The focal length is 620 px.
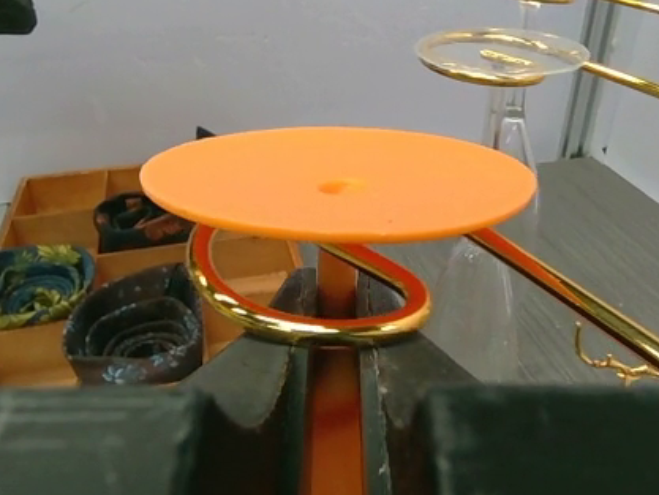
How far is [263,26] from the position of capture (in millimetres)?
660

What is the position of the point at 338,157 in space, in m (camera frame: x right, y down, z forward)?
(0.002, -0.020, 0.138)

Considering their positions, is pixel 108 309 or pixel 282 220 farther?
pixel 108 309

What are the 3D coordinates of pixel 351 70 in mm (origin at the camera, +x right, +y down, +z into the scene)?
(26, -206, 711)

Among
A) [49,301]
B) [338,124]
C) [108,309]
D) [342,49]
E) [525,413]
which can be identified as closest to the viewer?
[525,413]

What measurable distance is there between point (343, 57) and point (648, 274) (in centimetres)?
39.6

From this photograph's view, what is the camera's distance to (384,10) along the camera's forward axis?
0.683 m

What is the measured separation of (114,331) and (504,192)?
1.323 ft

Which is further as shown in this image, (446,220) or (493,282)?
(493,282)

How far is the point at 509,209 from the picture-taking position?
0.102m

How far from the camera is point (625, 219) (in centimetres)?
67.4

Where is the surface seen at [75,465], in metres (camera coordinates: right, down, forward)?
(-0.013, 0.011, 0.032)

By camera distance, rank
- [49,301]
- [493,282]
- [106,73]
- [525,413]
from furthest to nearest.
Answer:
1. [106,73]
2. [49,301]
3. [493,282]
4. [525,413]

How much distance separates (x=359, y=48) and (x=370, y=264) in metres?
0.628

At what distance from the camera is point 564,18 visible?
743mm

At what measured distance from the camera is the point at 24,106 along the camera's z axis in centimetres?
64.7

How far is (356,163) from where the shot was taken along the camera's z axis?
13.4cm

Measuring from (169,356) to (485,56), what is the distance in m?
0.289

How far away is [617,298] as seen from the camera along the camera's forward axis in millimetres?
562

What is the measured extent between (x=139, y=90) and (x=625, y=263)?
0.534 metres

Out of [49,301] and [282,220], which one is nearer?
[282,220]

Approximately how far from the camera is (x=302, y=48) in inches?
26.89

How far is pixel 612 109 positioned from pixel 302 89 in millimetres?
402
